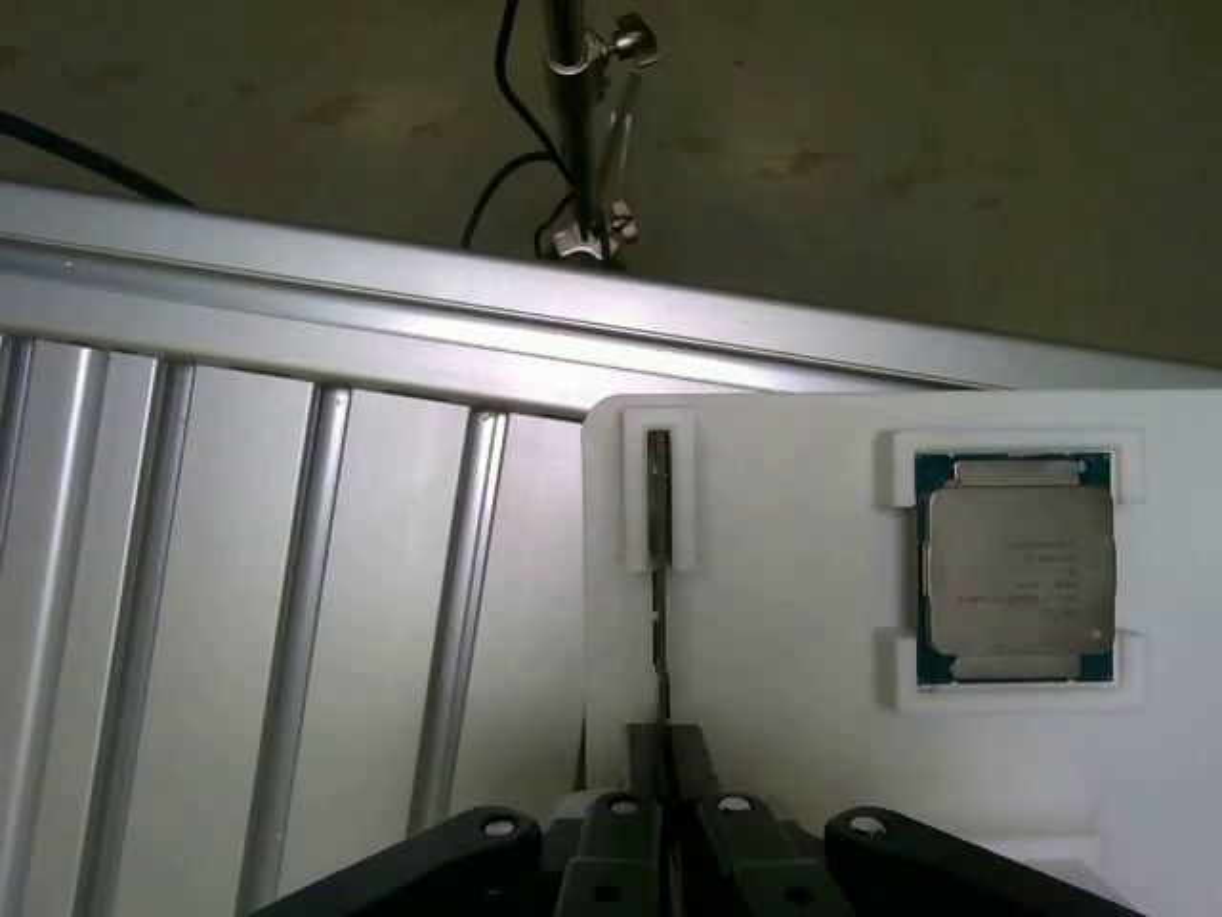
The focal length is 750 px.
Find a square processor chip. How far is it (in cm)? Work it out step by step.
Position in the image: (1016, 602)
Edge pixels: (1014, 456), (1017, 681)
Size in pixels = sqrt((1017 - 1014)^2 + (681 - 456)^2) = 225 px
Real size ≈ 5.1 cm
Distance from the camera = focal length * real size / size in pixels = 750 * 5.1 / 225 = 17.0 cm
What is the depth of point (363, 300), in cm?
18.9
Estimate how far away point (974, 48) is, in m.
1.08
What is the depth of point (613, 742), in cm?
18.1
